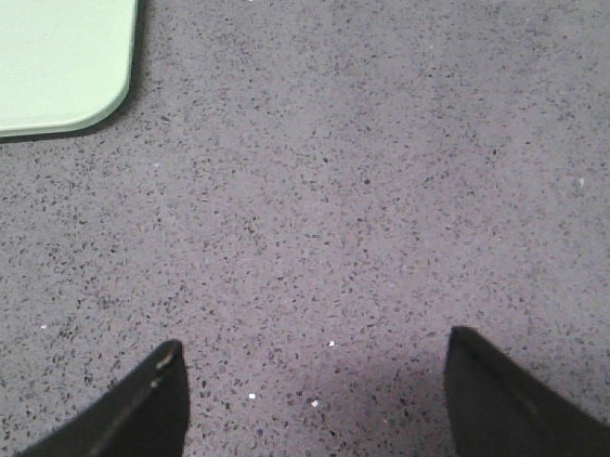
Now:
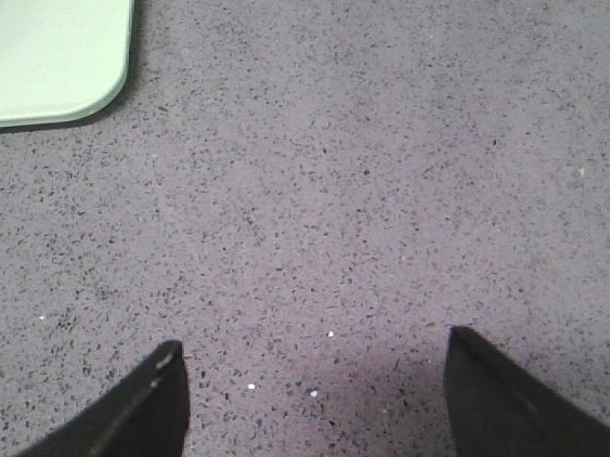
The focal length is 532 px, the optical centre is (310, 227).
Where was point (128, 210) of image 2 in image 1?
[130, 219]
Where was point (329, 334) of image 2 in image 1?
[330, 343]
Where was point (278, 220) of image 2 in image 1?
[280, 229]
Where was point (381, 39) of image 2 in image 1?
[382, 49]
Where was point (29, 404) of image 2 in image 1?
[31, 413]
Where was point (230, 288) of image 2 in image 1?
[231, 297]
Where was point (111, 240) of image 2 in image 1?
[112, 250]
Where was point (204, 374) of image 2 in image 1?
[205, 383]
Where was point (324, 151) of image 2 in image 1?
[325, 160]
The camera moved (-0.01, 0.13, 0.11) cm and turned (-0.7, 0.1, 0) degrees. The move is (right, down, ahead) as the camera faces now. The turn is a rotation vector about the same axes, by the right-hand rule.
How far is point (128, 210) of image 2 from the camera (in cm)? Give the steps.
Match in image 1: (130, 219)
Lens distortion: small
With the camera's turn undone = (130, 219) rotated by (0.7, -0.1, 0) degrees = (129, 212)
Shift in y = 212 - 210 = 2 px, too small to triangulate
Depth by eye ≈ 28.0 cm
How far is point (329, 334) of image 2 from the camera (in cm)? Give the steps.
Match in image 1: (330, 343)
Lens distortion: small
With the camera's turn undone = (330, 343) rotated by (0.7, -0.1, 0) degrees = (329, 336)
Shift in y = 336 - 334 = 2 px, too small to triangulate
Depth by eye ≈ 24.5 cm
